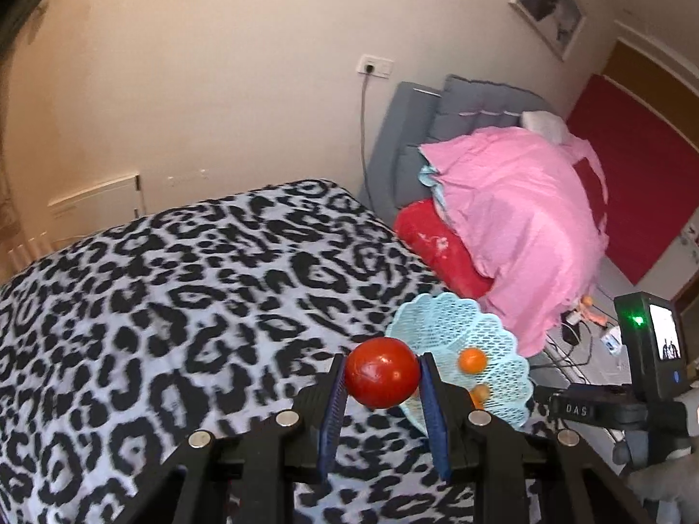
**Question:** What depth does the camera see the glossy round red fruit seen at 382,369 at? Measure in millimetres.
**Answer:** approx. 106 mm

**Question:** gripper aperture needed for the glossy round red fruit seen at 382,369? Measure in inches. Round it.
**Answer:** approx. 1 in

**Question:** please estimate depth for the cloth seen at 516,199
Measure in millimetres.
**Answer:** approx. 1059 mm

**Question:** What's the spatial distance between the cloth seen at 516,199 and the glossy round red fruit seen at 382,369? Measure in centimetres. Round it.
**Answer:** approx. 115 cm

